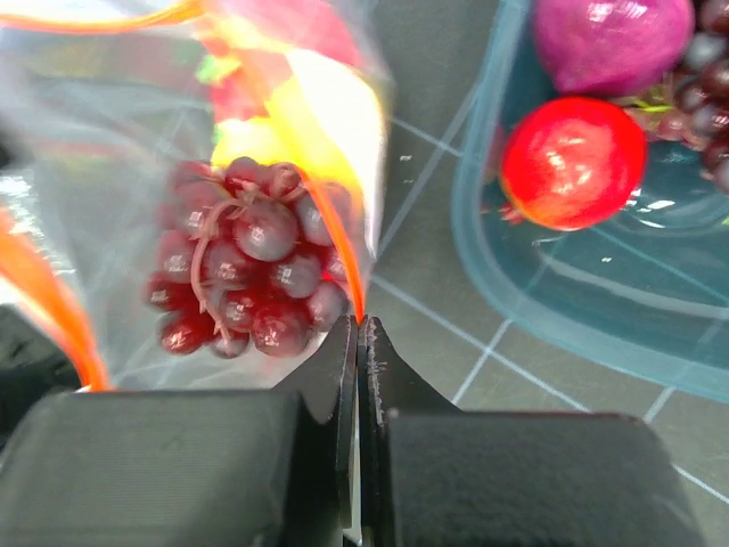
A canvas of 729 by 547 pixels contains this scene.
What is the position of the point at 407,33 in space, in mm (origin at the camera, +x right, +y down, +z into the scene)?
(30, -176, 325)

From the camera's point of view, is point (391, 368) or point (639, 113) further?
point (639, 113)

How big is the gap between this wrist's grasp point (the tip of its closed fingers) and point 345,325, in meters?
0.020

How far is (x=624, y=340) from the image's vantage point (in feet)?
0.755

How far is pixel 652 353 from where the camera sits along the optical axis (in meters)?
0.224

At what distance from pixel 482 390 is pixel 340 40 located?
0.880ft

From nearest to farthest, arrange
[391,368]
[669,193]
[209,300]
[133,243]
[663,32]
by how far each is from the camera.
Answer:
[391,368] < [209,300] < [663,32] < [669,193] < [133,243]

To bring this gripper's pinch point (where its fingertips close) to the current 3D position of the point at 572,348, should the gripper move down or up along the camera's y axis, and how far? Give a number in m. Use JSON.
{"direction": "down", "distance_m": 0.021}

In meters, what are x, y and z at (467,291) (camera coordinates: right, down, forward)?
(0.072, 0.013, 0.319)

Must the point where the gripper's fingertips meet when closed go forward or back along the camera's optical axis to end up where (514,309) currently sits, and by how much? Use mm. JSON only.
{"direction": "forward", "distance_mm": 90}

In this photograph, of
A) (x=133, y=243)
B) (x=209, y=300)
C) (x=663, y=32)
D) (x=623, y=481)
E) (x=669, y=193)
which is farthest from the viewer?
(x=133, y=243)

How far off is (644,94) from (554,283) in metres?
0.125

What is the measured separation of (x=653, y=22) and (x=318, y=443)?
25.5 cm

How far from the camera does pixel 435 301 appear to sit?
0.324 metres

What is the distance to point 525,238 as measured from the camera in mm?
308

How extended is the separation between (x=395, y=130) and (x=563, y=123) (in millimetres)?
127

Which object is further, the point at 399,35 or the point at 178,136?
the point at 178,136

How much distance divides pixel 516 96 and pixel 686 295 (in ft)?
0.560

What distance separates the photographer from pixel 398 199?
1.078 ft

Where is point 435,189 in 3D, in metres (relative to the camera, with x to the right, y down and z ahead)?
(0.050, -0.060, 0.322)

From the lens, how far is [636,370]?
0.222 m

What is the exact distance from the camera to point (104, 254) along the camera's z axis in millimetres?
371

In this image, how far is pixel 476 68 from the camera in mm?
314

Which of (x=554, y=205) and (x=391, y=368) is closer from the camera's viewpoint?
(x=391, y=368)

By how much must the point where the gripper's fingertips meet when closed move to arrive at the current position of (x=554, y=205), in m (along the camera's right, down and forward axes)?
(0.105, -0.054, 0.092)

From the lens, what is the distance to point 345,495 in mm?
71

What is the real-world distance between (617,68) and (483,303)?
0.162 metres
